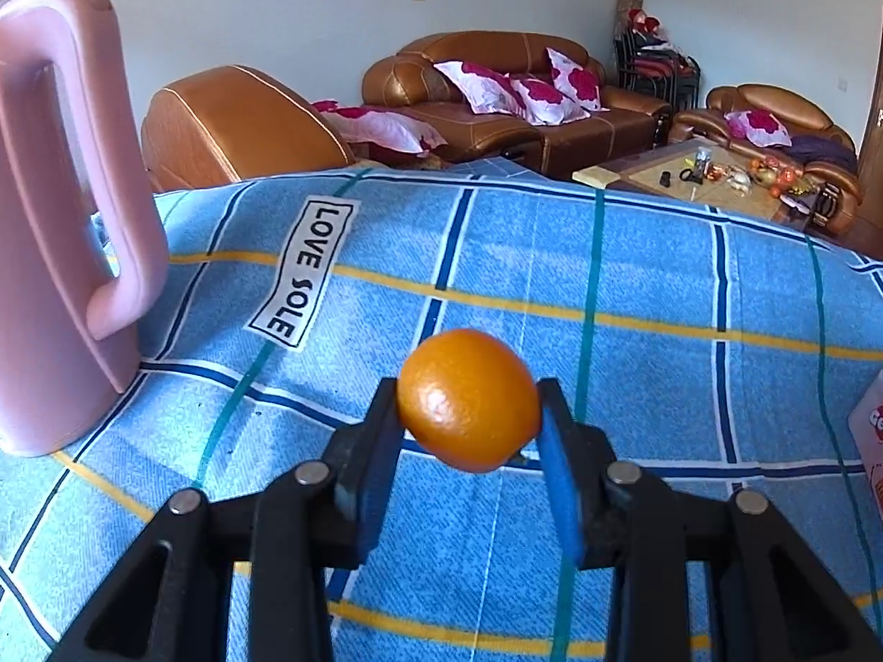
Not the length, the width: how wide is the orange at (467,392)? Roughly is fine.
around 3 cm

How far is the blue checked cloth from where the picture was taken? Roughly is fine.
around 21 cm

What distance is the orange at (467,392) from the camera at? Roughly is fine.
around 10 cm

